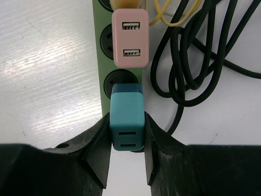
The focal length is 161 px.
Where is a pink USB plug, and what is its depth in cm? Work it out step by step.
Location: (130, 38)
Edge pixels: (112, 38), (148, 38)
Size in pixels = 148 − 112 = 36 px
Real size ≈ 2.6 cm
Depth = focal length × real size ÷ size in pixels = 161 × 2.6 ÷ 36 = 11.6 cm
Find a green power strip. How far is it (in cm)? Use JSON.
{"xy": [97, 49], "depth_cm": 15.5}
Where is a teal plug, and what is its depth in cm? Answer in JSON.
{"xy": [127, 120], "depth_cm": 12.1}
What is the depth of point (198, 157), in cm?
3.4
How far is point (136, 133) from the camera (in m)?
0.125
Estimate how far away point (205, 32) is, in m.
0.186
